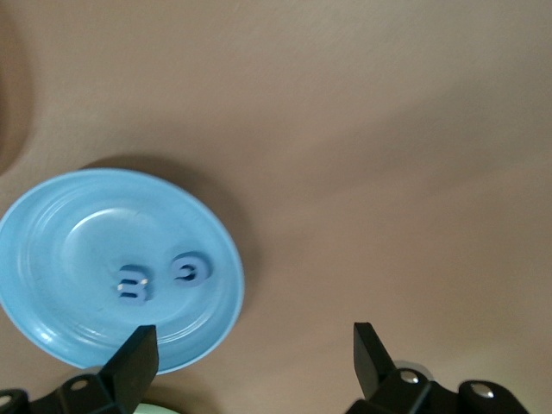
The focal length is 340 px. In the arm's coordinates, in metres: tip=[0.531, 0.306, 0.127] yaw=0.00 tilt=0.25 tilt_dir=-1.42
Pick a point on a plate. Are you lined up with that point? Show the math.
Plate: at (98, 241)
Spot straight below the gripper: (257, 222)
Error right in the picture: about -0.135 m
Error up in the picture: about -0.010 m
Picture right, in the arm's axes = (cos(yaw), sin(yaw)) = (cos(0.00), sin(0.00)) = (1.000, 0.000)
Picture up, in the arm's axes = (-sin(yaw), cos(yaw)) = (0.000, 1.000)
Move = error right * picture right + error up * picture up = -0.135 * (1.000, 0.000) + (-0.010) * (0.000, 1.000) = (-0.135, -0.010) m
New position = tip + move = (0.531, 0.306) + (-0.135, -0.010) = (0.396, 0.296) m
Distance to move = sqrt((-0.135)^2 + (-0.010)^2) = 0.135 m
Lined up (within 0.02 m)? 0.135 >= 0.02, so no
